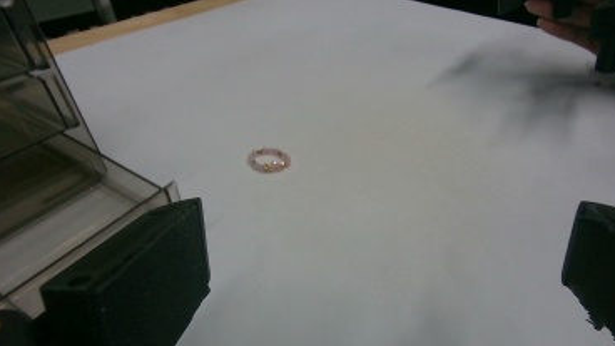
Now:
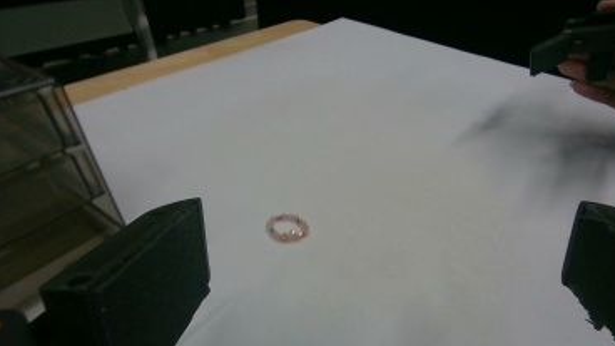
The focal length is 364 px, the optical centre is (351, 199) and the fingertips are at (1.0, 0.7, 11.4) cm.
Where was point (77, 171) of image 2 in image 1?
[48, 96]
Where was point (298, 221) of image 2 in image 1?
[279, 154]
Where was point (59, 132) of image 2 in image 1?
[26, 53]
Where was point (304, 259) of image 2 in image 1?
[289, 189]
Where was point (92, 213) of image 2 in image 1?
[67, 144]
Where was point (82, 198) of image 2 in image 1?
[54, 127]
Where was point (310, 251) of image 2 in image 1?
[293, 181]
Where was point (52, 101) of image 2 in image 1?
[17, 18]
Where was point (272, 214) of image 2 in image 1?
[253, 148]
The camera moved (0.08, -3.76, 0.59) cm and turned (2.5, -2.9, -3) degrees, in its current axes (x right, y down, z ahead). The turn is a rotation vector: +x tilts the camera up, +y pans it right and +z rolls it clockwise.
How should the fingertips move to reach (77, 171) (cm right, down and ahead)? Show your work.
Match in image 1: (48, 96)
Lens distortion: small
Corrected for the turn = (48, 96) rotated by (-2.5, 2.9, 3) degrees = (86, 102)
Parallax in y = 102 - 171 = -69 px
Pixels from centre = 102 - 199 = -97 px
Depth = (focal length * move down - pixels from centre * move ahead) / parallax = (364 * (-3.76) - (-97) * 0.59) / (-69) = (-1368.64 - (-57.23)) / (-69) = -1311.41 / (-69) = 19.0 cm
Right of the camera = (x - centre x) * depth / focal length = (77 - 351) * 19.0 / 364 = -14.3 cm
Down from the camera = (y - centre y) * depth / focal length = (171 - 199) * 19.0 / 364 = -1.5 cm
Offset = (right, down, depth) - fingertips = (-14.3, -1.5, 19.0) - (1.0, 0.7, 11.4) = (-15.3, -2.2, 7.6) cm
If I closed now, would that point be between the fingertips? no
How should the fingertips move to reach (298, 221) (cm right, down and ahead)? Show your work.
Match in image 1: (279, 154)
Lens distortion: small
Corrected for the turn = (279, 154) rotated by (-2.5, 2.9, 3) degrees = (300, 167)
Parallax in y = 167 - 221 = -54 px
Pixels from centre = 167 - 199 = -32 px
Depth = (focal length * move down - pixels from centre * move ahead) / parallax = (364 * (-3.76) - (-32) * 0.59) / (-54) = (-1368.64 - (-18.88)) / (-54) = -1349.76 / (-54) = 25.0 cm
Right of the camera = (x - centre x) * depth / focal length = (298 - 351) * 25.0 / 364 = -3.6 cm
Down from the camera = (y - centre y) * depth / focal length = (221 - 199) * 25.0 / 364 = 1.5 cm
Offset = (right, down, depth) - fingertips = (-3.6, 1.5, 25.0) - (1.0, 0.7, 11.4) = (-4.6, 0.8, 13.6) cm
If I closed now, would that point be between the fingertips? no
